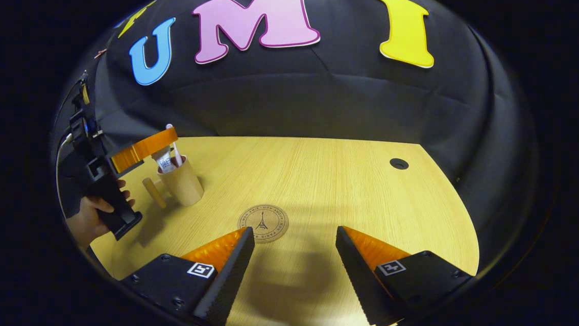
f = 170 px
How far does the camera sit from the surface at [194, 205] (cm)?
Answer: 31.6 centimetres.
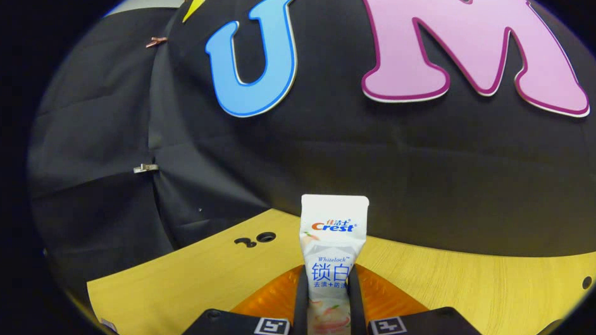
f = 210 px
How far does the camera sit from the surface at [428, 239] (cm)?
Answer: 32.2 centimetres.
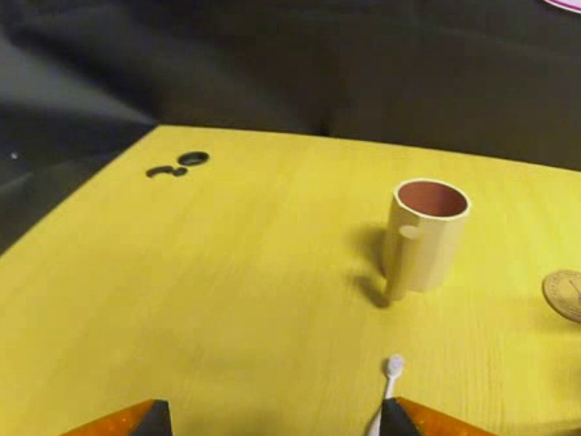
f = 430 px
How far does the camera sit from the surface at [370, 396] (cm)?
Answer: 29.9 centimetres.
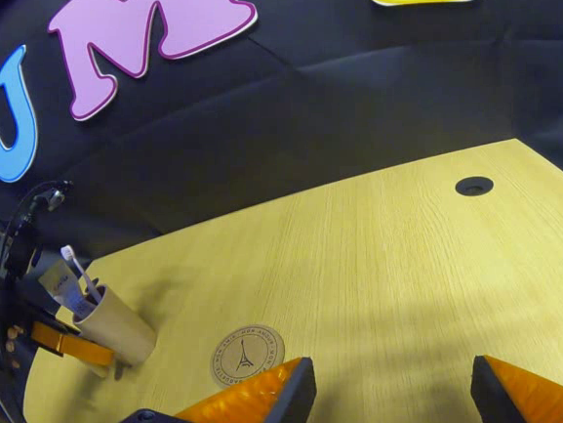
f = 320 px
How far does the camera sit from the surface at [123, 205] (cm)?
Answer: 63.3 centimetres.
